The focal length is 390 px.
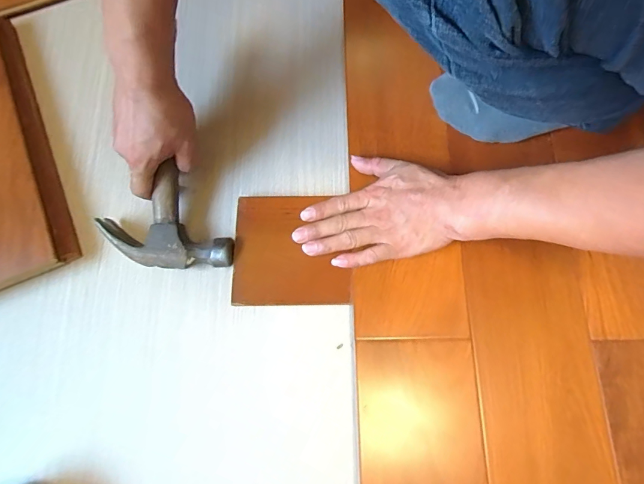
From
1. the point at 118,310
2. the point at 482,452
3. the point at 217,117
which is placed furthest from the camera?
the point at 217,117

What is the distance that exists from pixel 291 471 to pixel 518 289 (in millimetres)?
306

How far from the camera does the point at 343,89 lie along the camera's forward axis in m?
0.514

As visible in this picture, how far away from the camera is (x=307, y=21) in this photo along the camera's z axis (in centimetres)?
55.1

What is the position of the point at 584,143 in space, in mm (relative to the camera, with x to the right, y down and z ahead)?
(308, -116, 458)

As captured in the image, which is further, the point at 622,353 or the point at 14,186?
the point at 14,186

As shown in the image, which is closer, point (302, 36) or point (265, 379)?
point (265, 379)

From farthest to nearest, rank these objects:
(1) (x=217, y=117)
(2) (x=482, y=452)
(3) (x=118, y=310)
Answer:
(1) (x=217, y=117)
(3) (x=118, y=310)
(2) (x=482, y=452)

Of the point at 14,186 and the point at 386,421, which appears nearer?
the point at 386,421

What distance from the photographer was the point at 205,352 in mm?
425

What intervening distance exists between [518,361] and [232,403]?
0.988ft

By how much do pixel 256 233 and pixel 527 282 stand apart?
0.305 m

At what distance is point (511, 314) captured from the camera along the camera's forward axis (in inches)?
16.46

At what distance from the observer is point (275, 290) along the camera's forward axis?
43.2 cm

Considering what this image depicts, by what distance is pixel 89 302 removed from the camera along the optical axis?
446 millimetres

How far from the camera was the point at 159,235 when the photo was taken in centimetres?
43.1

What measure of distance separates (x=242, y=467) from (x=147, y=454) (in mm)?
99

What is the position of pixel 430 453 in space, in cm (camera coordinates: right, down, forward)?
(10.7, 20.8, 38.4)

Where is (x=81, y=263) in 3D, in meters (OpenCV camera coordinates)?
(-0.280, 0.025, 0.454)

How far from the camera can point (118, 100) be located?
1.262ft

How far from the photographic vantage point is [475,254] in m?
0.435

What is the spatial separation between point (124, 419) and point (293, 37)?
0.519m

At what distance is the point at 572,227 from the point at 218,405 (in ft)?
1.216
